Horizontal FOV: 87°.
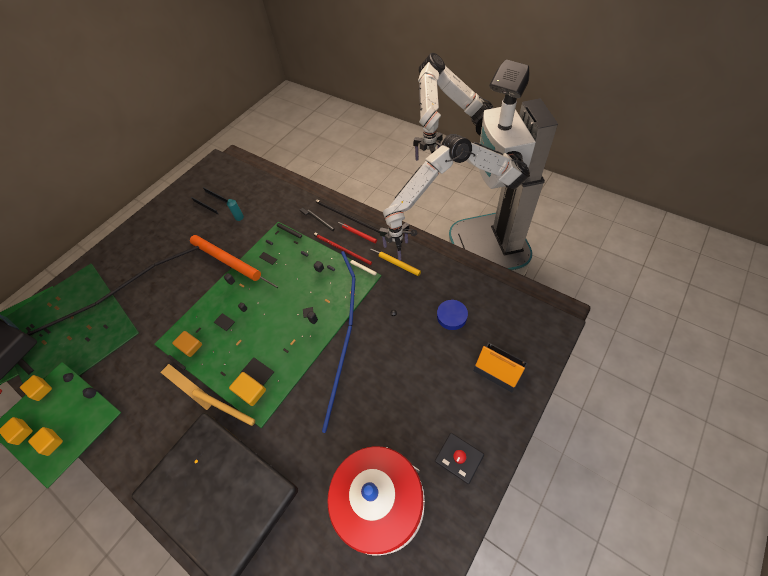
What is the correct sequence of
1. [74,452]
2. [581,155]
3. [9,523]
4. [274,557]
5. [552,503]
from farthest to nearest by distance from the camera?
1. [581,155]
2. [9,523]
3. [552,503]
4. [74,452]
5. [274,557]

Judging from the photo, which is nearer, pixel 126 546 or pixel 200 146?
pixel 126 546

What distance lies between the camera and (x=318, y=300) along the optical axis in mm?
2006

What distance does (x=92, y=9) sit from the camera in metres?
2.83

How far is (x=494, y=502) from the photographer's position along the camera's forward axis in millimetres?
1489

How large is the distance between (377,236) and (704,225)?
8.386 ft

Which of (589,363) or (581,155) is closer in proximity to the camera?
(589,363)

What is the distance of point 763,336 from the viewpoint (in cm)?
253.2

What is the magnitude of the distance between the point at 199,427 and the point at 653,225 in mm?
3281

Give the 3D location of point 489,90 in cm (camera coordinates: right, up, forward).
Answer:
(83.7, 156.7, 322.0)

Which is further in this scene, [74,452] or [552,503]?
[552,503]

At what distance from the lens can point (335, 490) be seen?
1.22m

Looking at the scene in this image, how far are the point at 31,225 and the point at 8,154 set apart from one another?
547 millimetres

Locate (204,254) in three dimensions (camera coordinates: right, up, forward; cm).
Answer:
(-99.1, 18.5, 224.1)

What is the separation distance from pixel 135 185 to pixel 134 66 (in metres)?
0.97

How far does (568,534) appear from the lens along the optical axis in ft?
6.78

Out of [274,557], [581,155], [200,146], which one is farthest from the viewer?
[200,146]

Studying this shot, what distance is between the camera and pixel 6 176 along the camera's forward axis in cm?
284.6

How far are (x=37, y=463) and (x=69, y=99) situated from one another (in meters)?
2.61

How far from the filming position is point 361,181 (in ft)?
11.70

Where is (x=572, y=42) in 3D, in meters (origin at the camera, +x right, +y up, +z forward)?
(1.224, 1.594, 2.635)

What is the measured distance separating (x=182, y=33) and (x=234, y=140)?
3.078 feet

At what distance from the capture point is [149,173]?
3.70 meters
